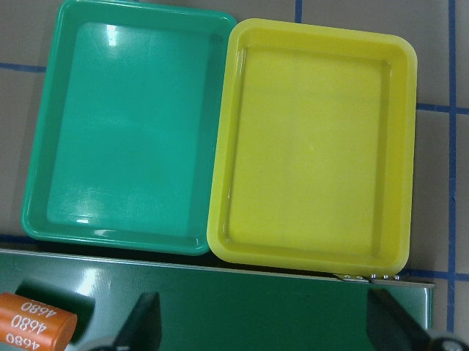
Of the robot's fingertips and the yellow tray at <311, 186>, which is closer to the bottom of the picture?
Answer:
the robot's fingertips
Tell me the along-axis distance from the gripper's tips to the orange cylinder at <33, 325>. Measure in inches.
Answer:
approx. 7.1 inches
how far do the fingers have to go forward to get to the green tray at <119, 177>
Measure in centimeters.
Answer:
approx. 30.7 centimeters
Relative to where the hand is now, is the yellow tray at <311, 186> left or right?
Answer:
right
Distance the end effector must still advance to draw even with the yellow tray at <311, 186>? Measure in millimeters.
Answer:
approx. 313 millimeters
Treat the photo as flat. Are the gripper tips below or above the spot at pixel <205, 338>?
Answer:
above
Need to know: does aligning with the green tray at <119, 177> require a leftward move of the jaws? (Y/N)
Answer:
Y
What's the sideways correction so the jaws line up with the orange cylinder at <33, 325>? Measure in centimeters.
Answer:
left: 22.4 centimeters
